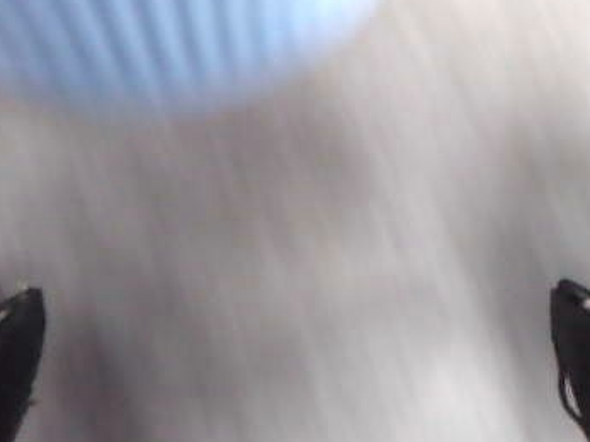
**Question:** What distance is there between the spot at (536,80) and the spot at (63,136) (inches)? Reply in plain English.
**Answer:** The vector from the spot at (536,80) to the spot at (63,136) has a length of 4.1 in.

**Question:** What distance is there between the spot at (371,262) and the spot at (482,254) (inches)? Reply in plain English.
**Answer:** The vector from the spot at (371,262) to the spot at (482,254) has a length of 0.9 in.

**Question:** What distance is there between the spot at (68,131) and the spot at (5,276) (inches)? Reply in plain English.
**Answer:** The vector from the spot at (68,131) to the spot at (5,276) has a length of 1.2 in.

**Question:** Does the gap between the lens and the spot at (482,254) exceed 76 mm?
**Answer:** yes

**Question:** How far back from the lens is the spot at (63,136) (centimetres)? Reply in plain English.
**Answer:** From the lens, the spot at (63,136) is about 15.9 cm away.

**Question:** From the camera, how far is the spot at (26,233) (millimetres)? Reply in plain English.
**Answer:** Measured from the camera, the spot at (26,233) is 156 mm away.

